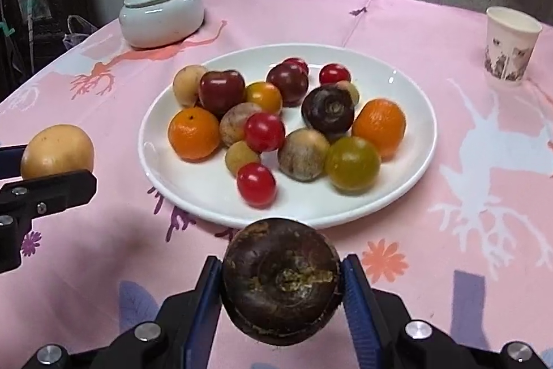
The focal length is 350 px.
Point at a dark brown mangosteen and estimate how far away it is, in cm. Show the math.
Location: (282, 280)
Endpoints: (222, 286), (340, 278)
Size in pixels = sqrt((340 - 222)**2 + (286 - 278)**2) = 118 px
Physical size ~ 3.8 cm
Distance from the camera = focal length * physical size / size in pixels = 350 * 3.8 / 118 = 11.3 cm
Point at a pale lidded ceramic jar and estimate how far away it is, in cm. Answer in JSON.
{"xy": [160, 11], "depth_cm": 44.7}
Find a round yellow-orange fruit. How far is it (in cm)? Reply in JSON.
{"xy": [56, 151], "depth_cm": 15.5}
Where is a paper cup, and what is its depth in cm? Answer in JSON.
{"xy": [510, 45], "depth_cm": 31.5}
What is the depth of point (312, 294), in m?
0.10
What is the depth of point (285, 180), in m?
0.27
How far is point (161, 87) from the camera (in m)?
0.39
